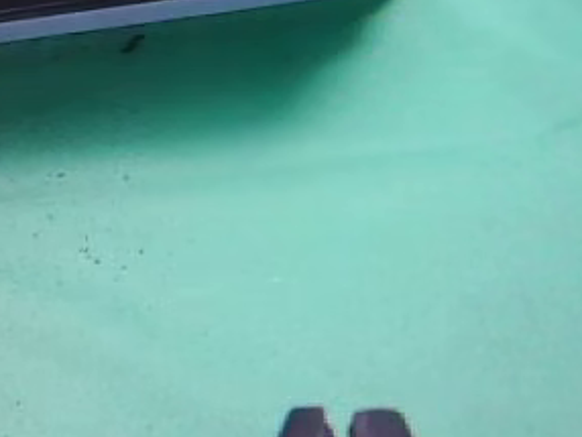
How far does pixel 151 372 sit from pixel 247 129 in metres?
0.13

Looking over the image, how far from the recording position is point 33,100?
0.47m

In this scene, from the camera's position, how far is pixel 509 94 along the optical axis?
40.2 centimetres

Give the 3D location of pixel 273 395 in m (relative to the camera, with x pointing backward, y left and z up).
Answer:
(-0.305, 0.005, -0.053)

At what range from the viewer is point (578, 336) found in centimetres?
30.1

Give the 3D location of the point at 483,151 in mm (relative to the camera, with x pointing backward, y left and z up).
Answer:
(-377, -74, 26)

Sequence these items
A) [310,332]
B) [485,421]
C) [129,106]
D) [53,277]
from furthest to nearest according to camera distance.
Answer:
1. [129,106]
2. [53,277]
3. [310,332]
4. [485,421]

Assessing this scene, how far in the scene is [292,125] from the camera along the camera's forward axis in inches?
16.26

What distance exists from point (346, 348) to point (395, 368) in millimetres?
18

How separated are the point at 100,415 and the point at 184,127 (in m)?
0.15

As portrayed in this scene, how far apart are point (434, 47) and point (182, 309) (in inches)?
7.02

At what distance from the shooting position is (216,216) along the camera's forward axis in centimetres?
37.6

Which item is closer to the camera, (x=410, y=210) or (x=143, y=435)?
(x=143, y=435)

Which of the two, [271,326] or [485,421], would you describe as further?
[271,326]

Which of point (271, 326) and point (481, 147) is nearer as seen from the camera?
point (271, 326)

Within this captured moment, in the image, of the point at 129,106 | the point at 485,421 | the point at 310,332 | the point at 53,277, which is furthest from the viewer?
the point at 129,106

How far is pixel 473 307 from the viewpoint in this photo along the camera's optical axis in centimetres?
31.7

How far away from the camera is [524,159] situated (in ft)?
1.21

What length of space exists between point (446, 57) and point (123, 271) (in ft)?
0.56

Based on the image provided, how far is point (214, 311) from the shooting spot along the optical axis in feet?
1.10

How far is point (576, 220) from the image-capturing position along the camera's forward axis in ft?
1.11

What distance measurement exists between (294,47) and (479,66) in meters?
0.09

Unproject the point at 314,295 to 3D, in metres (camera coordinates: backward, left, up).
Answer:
(-0.334, -0.008, -0.026)
